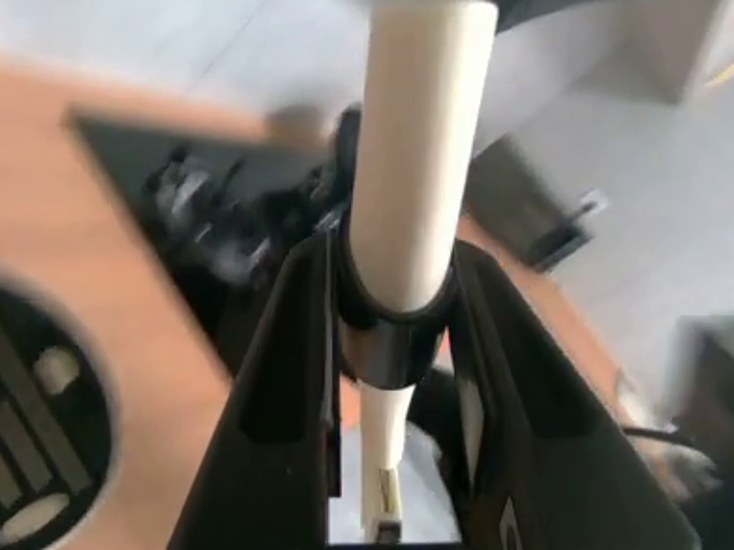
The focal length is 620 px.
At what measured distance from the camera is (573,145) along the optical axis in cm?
171.4

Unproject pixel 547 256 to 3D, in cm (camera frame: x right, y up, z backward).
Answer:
(52.6, 5.5, -181.6)

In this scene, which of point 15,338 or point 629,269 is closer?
point 15,338

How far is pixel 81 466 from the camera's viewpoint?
258 mm

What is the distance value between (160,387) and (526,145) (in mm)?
1481

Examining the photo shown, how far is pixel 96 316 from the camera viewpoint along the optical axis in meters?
0.591

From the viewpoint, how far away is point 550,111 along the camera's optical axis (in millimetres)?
1738

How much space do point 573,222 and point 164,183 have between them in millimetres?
1292

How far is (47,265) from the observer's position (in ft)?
1.921

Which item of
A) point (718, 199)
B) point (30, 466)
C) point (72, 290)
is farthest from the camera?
point (718, 199)

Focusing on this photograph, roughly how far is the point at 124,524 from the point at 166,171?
490 mm

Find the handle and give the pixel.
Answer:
(417,128)

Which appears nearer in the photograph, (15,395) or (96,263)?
(15,395)

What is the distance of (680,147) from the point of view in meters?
1.583

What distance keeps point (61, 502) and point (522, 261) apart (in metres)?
1.693

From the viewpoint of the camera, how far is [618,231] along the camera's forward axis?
5.544ft

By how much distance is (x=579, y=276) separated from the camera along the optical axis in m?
1.789

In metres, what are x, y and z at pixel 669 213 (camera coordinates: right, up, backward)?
(0.782, 0.161, -1.609)
